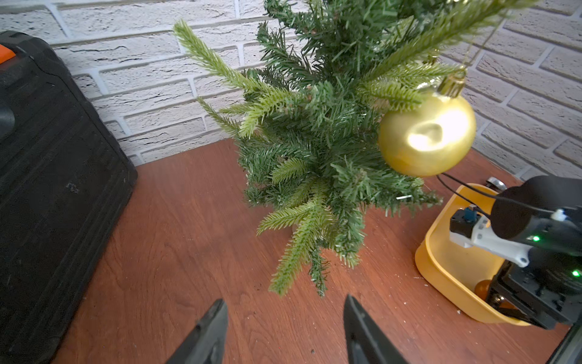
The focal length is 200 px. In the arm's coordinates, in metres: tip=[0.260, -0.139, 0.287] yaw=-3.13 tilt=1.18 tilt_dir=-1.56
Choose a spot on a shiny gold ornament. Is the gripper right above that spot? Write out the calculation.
Shiny gold ornament: pixel (425, 139)
Spot straight below the gripper: (283, 350)
Error right in the picture: about 0.082 m
Error up in the picture: about 0.076 m
Picture right, in the arm's axes = (cos(yaw), sin(yaw)) = (cos(-3.13), sin(-3.13)) = (-1.000, -0.012)
Picture up, in the arm's axes = (-sin(yaw), cos(yaw)) = (0.012, -1.000)
Move = error right * picture right + error up * picture up = 0.082 * (-1.000, -0.012) + 0.076 * (0.012, -1.000) = (-0.081, -0.077) m
Target = tip + move = (0.260, -0.139) + (-0.081, -0.077) = (0.179, -0.216) m
Distance to move = sqrt((-0.081)^2 + (-0.077)^2) = 0.112 m
Lined up (within 0.02 m)? 0.112 >= 0.02, so no
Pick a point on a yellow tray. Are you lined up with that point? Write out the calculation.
Yellow tray: pixel (451, 266)
Spot straight below the gripper: (283, 350)
Error right in the picture: about 0.316 m
Error up in the picture: about 0.120 m
Picture right, in the arm's axes = (cos(yaw), sin(yaw)) = (cos(-3.13), sin(-3.13)) = (-1.000, -0.012)
Picture up, in the arm's axes = (-sin(yaw), cos(yaw)) = (0.012, -1.000)
Move = error right * picture right + error up * picture up = 0.316 * (-1.000, -0.012) + 0.120 * (0.012, -1.000) = (-0.315, -0.124) m
Target = tip + move = (0.260, -0.139) + (-0.315, -0.124) = (-0.055, -0.263) m
Distance to move = sqrt((-0.315)^2 + (-0.124)^2) = 0.339 m
Lined up (within 0.02 m)? 0.339 >= 0.02, so no
